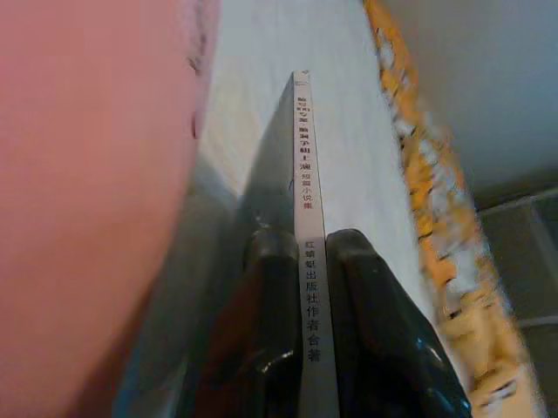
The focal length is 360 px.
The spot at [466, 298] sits 23.6 in from the camera.
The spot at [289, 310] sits 2.5 in from the camera.
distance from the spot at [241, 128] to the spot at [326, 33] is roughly 17.4 in
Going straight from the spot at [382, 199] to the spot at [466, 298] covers 8.7 in.
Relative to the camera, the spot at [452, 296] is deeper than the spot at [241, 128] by 10.3 in.
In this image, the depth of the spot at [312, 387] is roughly 2.6 in.
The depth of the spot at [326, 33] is 26.5 in.
